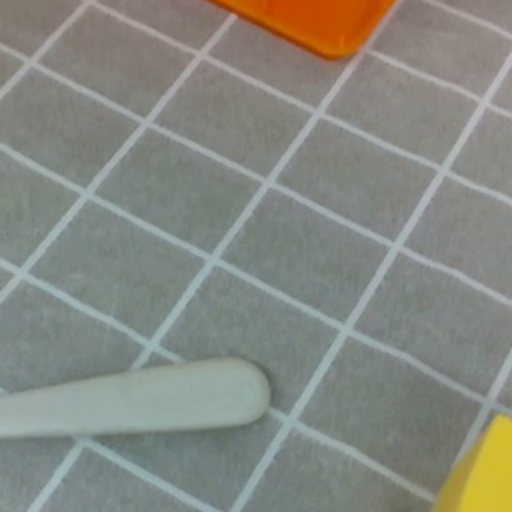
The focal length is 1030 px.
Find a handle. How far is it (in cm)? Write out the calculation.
Location: (221, 393)
Opposite edges: (89, 380), (95, 434)
Size in pixels = √((95 - 89)² + (434 - 380)²) = 54 px
True size ≈ 1.6 cm
Distance from the camera = focal length × true size / size in pixels = 1030 × 1.6 / 54 = 30.5 cm
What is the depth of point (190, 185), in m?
0.343
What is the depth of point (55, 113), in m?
0.352
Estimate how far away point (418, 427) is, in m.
0.306
